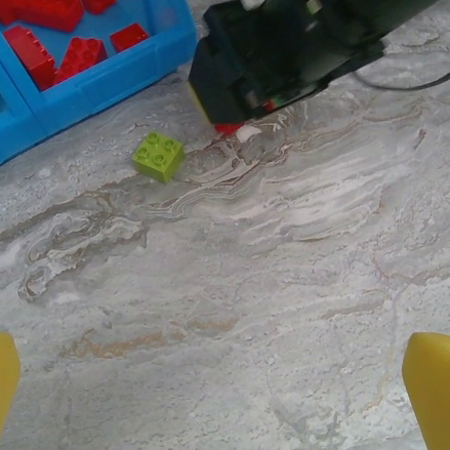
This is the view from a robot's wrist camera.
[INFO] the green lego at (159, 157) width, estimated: 35 millimeters
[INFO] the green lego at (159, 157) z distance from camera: 325 millimeters
